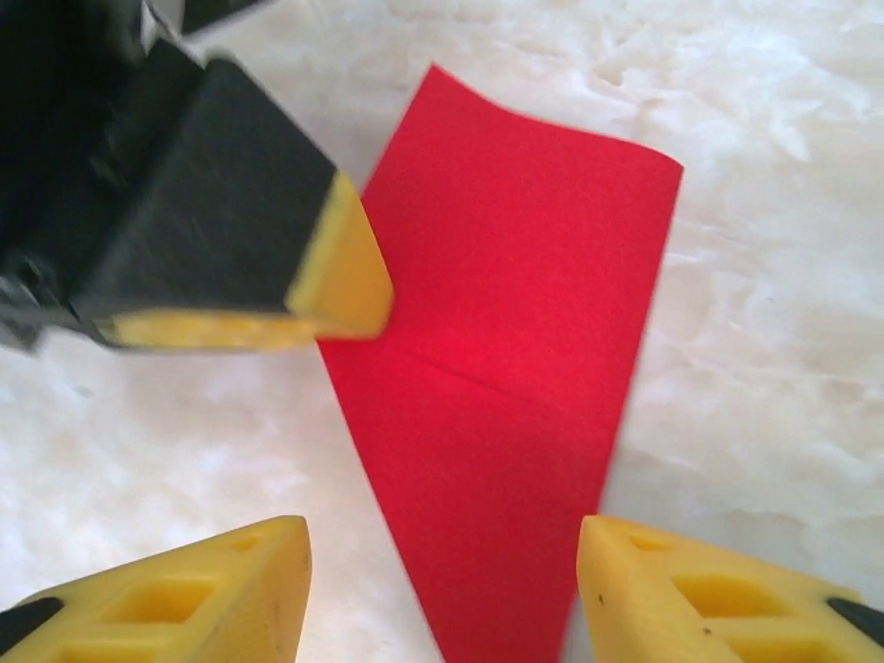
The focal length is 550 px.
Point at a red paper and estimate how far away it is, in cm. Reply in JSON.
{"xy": [520, 227], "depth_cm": 18.9}
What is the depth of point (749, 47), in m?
0.197
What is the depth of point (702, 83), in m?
0.196
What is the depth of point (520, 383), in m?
0.167
